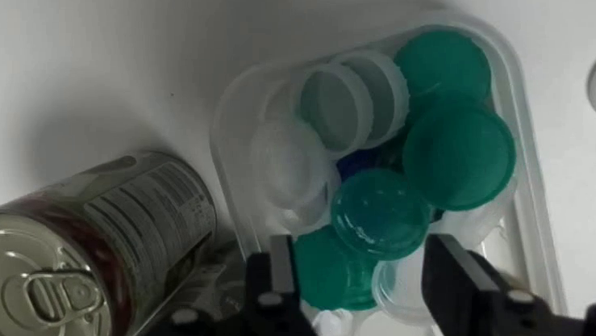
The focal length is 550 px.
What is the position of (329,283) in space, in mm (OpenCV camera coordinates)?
(14, 54, 256)

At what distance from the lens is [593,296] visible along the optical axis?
0.831 ft

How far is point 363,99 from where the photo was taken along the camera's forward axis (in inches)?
8.81

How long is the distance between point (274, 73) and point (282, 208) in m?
0.064

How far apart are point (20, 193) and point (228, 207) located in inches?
5.08

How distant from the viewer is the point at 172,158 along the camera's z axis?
278mm

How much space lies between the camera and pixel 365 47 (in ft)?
0.820

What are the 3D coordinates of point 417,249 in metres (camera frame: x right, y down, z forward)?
(0.054, 0.037, 0.252)

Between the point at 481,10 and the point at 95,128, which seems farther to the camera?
the point at 95,128

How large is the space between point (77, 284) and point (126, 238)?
2.6cm

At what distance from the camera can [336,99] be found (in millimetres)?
230

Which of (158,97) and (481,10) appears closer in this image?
(481,10)

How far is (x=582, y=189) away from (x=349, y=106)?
107mm

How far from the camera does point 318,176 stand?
25.2cm

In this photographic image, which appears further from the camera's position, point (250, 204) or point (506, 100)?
point (250, 204)

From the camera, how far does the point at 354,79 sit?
224mm

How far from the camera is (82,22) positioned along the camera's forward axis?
0.276 meters
